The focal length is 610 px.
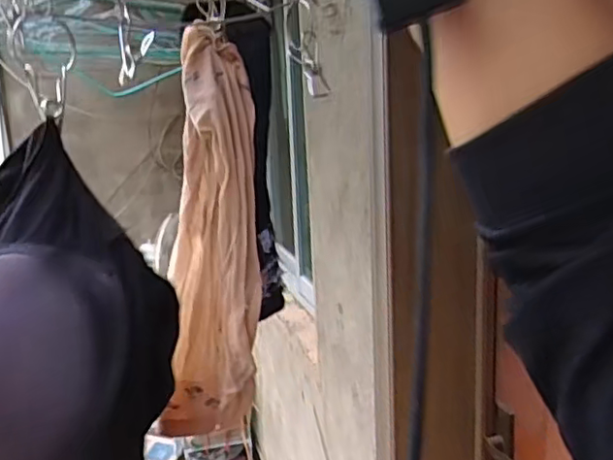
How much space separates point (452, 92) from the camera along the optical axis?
0.246 meters

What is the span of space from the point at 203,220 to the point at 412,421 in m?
0.750

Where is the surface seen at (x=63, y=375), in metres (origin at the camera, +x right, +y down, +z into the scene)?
(-0.116, 0.069, 0.289)

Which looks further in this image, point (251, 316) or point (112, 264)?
point (251, 316)

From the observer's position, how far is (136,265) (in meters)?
0.299

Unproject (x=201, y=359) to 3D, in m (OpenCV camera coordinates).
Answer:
(-0.078, 0.096, 0.452)

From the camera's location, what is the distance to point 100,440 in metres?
0.292

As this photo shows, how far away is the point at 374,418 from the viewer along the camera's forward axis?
1.171m

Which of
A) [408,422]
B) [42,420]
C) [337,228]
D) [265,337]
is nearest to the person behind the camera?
[42,420]

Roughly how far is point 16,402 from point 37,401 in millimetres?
10

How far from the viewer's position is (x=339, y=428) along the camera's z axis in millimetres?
1463

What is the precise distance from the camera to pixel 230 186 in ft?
1.423

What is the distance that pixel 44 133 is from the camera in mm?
303

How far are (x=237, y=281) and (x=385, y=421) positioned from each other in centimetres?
77.3

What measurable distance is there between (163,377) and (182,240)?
13.8 cm

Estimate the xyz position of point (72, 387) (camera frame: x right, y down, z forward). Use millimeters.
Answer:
(-111, 75, 289)

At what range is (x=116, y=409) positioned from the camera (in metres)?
0.294

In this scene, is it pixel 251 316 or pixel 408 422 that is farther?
pixel 408 422

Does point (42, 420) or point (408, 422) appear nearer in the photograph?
point (42, 420)

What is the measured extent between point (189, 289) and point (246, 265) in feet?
0.154

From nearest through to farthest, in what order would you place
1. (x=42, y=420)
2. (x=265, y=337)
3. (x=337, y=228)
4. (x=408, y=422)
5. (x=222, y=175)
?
(x=42, y=420) → (x=222, y=175) → (x=408, y=422) → (x=337, y=228) → (x=265, y=337)

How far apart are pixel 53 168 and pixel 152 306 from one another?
84mm

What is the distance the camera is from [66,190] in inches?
11.84
